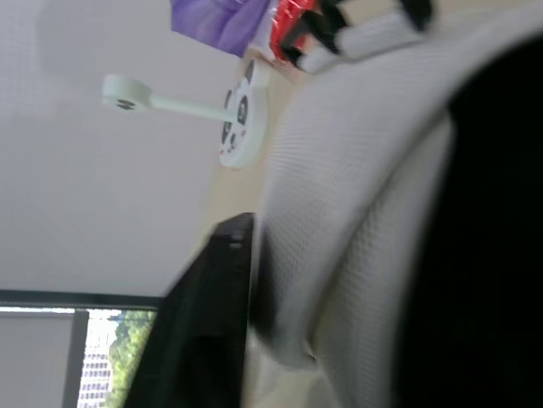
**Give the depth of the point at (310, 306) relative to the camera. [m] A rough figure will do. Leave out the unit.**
0.07

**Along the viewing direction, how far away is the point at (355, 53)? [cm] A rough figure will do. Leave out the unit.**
8

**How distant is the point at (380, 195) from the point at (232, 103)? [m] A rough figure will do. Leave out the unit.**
0.39

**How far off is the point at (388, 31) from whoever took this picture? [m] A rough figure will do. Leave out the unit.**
0.07

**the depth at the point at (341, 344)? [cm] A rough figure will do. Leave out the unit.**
7

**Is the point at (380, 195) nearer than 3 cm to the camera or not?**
No

